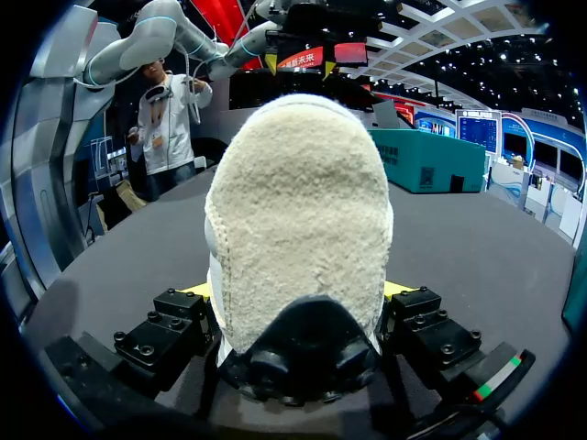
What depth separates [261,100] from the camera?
7.558ft

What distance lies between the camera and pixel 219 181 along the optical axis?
0.049m

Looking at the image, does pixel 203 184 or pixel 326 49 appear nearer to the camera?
pixel 326 49

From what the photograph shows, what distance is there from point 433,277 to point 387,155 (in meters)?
0.414

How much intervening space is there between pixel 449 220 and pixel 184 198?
0.528 meters

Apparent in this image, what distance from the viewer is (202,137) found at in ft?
7.496

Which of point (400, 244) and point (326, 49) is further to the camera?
point (326, 49)

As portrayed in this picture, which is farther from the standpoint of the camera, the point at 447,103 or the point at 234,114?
the point at 447,103

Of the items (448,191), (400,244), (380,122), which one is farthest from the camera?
(380,122)

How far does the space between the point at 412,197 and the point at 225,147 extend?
8.102 feet

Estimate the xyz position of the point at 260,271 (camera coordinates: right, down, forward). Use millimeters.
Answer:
(-10, 16, 48)

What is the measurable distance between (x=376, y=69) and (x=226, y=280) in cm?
637.4

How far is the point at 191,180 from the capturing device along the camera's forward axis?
1.869 ft

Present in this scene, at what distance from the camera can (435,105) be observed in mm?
4311

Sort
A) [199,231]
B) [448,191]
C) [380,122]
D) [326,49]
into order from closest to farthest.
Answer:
[199,231]
[326,49]
[448,191]
[380,122]

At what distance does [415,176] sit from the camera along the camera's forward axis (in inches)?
14.31

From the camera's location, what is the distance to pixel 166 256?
0.612 ft

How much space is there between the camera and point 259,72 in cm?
215.5

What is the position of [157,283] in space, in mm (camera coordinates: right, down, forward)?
(-135, 70, 142)

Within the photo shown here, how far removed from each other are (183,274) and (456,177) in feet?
1.856

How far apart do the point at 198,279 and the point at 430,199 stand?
0.421 m

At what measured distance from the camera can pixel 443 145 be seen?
33.1 cm

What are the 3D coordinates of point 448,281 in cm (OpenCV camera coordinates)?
(14.0, 6.6, 13.1)
